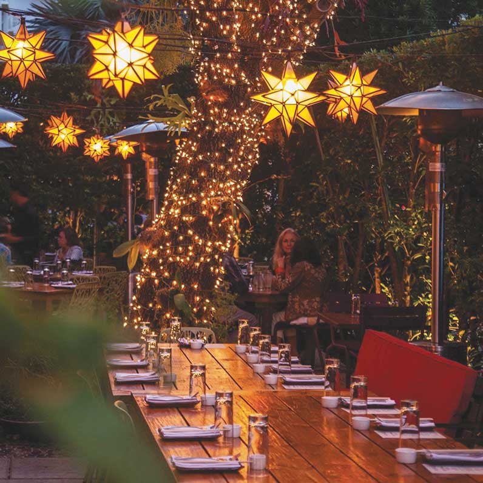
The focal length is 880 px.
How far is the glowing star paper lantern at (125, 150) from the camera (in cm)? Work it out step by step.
Edge pixels: (111, 144), (137, 144)
Physical size: about 34.3 cm
Size in the image = 137 - 111 = 26 px
Depth = focal length * physical size / size in the image = 880 * 34.3 / 26 = 1160.9 cm
